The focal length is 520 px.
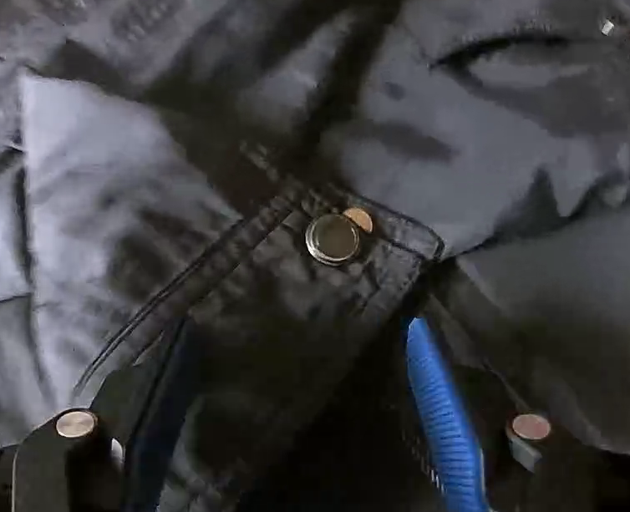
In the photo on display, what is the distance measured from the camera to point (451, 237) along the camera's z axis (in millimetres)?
153

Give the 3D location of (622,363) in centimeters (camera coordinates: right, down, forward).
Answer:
(8.4, 3.2, 12.1)

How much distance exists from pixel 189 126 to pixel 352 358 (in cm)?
8.7

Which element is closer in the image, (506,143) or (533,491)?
(533,491)

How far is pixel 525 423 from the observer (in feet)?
0.258

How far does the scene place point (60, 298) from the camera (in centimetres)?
13.5

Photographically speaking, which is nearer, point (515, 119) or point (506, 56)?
point (515, 119)

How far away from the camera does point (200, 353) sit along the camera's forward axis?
0.118m

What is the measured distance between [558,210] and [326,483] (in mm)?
102

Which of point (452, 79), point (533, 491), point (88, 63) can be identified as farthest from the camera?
point (88, 63)

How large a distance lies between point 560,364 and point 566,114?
74mm

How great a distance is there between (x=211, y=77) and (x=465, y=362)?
0.459 feet

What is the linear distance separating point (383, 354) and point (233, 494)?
58 millimetres

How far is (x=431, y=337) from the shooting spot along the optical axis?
0.107 metres

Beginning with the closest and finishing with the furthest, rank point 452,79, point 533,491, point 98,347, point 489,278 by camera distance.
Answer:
point 533,491 < point 98,347 < point 489,278 < point 452,79

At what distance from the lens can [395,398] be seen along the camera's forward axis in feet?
0.447

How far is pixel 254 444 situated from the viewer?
0.375ft

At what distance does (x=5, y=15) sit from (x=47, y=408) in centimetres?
30.8

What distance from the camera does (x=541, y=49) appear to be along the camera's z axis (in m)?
0.177

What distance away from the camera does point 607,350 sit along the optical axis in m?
0.125

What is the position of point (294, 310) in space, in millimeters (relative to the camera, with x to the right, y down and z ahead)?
(-5, 15, 138)

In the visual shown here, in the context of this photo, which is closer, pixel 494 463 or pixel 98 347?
pixel 494 463

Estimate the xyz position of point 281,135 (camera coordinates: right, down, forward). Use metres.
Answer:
(-0.012, -0.041, 0.173)
